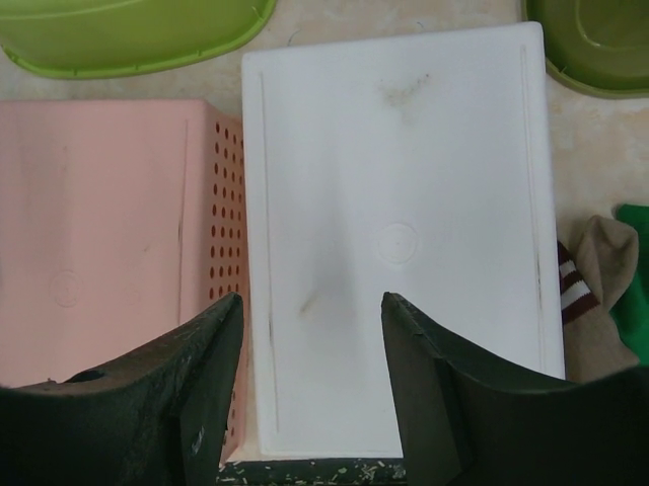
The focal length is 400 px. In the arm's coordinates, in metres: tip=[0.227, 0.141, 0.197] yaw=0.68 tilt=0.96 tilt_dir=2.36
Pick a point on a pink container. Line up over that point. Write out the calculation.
Pink container: at (123, 197)
Where the gripper would land: (339, 290)
Gap right in the picture ≈ -0.146 m
Gap up in the picture ≈ 0.061 m
Picture right, in the arm's axes = (cos(yaw), sin(yaw)) = (cos(0.68), sin(0.68)) = (0.778, 0.629)
Picture up, in the arm's axes = (-sin(yaw), cos(yaw)) = (-0.629, 0.778)
Move = gap right × picture right + gap up × picture up = -0.146 × (0.778, 0.629) + 0.061 × (-0.629, 0.778) = (-0.152, -0.044) m
Target = tip + move = (0.227, 0.141) + (-0.152, -0.044) = (0.075, 0.097) m
Length of the move = √((-0.152)² + (-0.044)²) = 0.158 m
Lined up to begin with (within 0.02 m)? 0.158 ≥ 0.02, so no
